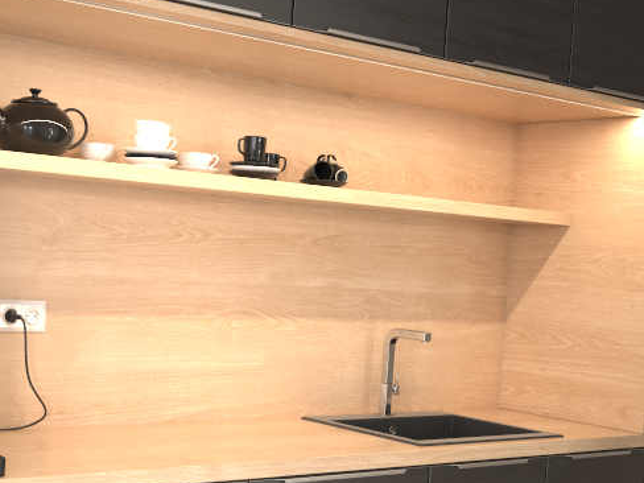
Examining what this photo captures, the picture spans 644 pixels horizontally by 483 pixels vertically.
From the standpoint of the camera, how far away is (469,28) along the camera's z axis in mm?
3238

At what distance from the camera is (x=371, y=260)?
3846 mm

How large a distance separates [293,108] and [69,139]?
94 cm

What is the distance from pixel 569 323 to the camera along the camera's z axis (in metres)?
4.08

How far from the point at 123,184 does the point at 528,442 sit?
4.61ft

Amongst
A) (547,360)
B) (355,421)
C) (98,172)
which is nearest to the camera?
(98,172)

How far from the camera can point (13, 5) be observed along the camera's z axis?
262 centimetres

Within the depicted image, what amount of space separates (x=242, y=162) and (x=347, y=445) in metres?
0.83

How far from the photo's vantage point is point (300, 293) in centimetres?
365

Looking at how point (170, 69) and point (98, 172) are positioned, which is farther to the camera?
point (170, 69)

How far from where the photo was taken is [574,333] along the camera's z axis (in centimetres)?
406

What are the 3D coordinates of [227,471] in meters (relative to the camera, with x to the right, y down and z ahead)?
(-0.22, 0.55, 2.75)

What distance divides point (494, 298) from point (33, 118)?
2.03 metres

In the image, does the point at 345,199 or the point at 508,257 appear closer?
the point at 345,199

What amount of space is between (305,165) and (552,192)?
3.28ft

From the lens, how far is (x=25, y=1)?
101 inches

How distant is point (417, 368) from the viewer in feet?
13.1

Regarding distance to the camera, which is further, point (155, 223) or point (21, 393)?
point (155, 223)

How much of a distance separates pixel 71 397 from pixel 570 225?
1.87m

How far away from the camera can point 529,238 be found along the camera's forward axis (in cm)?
423

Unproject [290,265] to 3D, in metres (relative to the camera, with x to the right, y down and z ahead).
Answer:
(-0.10, 0.08, 3.62)

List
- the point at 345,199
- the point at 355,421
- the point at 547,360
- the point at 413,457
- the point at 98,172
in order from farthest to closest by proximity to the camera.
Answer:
the point at 547,360, the point at 355,421, the point at 345,199, the point at 413,457, the point at 98,172

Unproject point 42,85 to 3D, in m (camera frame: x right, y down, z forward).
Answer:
(-0.73, -0.41, 3.05)
